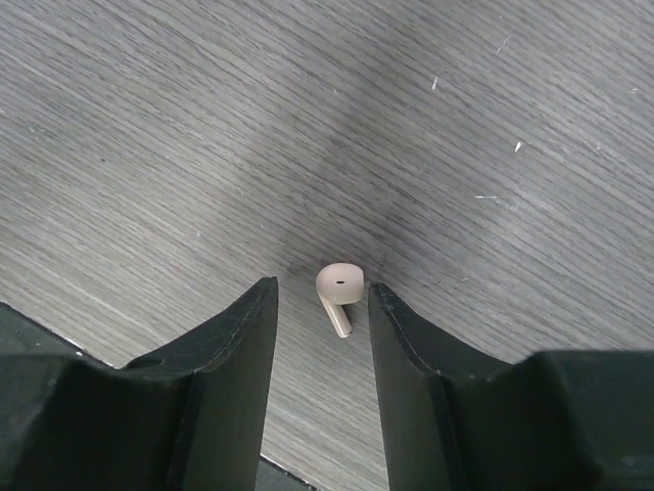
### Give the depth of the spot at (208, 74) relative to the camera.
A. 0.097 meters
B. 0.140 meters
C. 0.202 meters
B

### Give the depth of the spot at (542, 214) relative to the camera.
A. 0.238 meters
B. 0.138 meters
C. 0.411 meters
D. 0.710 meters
B

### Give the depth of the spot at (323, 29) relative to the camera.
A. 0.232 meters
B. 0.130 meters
B

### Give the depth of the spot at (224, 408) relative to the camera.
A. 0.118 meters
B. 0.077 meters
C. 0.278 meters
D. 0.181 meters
B

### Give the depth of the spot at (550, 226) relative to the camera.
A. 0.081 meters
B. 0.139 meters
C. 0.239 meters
B

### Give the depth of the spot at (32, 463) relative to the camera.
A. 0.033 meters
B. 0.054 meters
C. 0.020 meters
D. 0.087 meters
A

